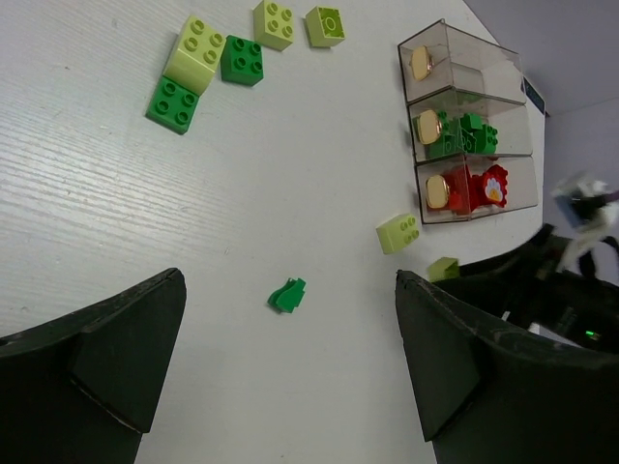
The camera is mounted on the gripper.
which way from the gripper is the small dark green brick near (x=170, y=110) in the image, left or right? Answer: left
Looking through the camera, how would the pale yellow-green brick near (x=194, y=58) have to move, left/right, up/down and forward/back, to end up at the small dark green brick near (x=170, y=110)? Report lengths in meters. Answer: 0.020 metres left; 0.037 metres down; 0.007 metres forward
